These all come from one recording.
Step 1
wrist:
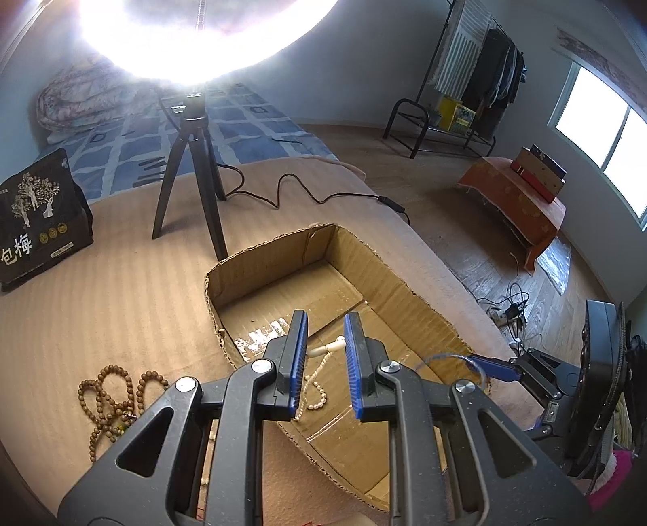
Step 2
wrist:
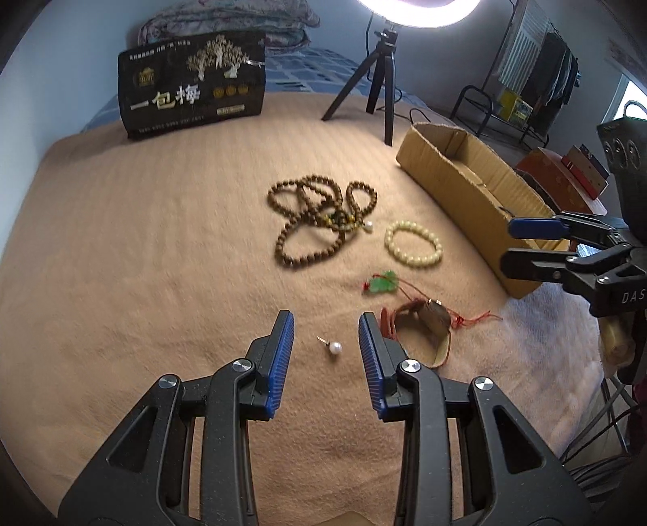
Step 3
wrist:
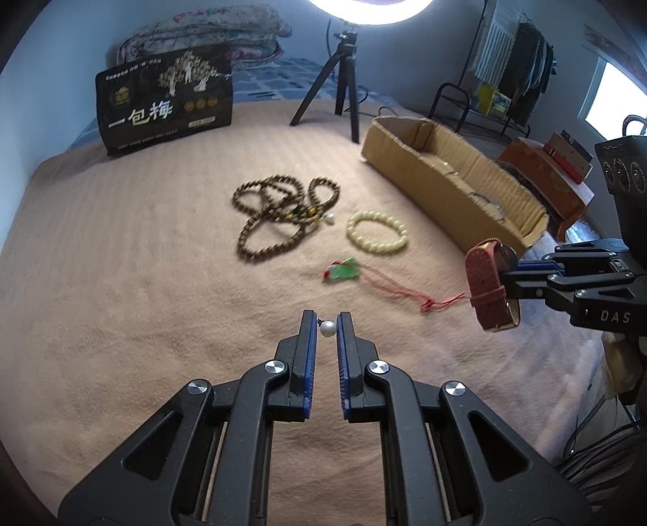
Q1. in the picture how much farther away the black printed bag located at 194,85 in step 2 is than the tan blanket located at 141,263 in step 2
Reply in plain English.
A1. It's 9.4cm deeper.

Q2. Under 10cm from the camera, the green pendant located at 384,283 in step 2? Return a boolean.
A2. false

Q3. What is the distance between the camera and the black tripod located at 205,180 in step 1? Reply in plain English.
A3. Close to 24.4cm.

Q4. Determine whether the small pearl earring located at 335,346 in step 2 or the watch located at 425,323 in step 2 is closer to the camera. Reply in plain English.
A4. The small pearl earring sits closer.

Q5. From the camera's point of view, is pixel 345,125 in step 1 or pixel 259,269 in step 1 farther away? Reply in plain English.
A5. pixel 345,125 in step 1

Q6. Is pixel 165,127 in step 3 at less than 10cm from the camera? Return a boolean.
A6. false

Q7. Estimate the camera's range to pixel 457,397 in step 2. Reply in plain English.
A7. I'd say 6.1cm.

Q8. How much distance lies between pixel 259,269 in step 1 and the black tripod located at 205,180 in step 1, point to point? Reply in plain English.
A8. About 11.7cm, straight-line.

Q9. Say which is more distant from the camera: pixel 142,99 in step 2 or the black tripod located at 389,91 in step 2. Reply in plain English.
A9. The black tripod located at 389,91 in step 2 is the farther one.

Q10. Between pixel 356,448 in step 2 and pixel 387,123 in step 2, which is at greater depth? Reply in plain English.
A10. My answer is pixel 387,123 in step 2.

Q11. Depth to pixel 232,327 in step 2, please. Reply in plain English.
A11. About 16.4cm.

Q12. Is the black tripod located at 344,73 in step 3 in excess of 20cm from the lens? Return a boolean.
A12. true

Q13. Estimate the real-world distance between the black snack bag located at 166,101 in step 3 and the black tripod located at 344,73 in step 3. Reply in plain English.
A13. My estimate is 31.1cm.

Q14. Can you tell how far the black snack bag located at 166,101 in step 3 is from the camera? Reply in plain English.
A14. Roughly 27.7cm from the viewpoint.

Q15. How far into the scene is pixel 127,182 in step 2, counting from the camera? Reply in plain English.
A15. The depth is 22.5cm.

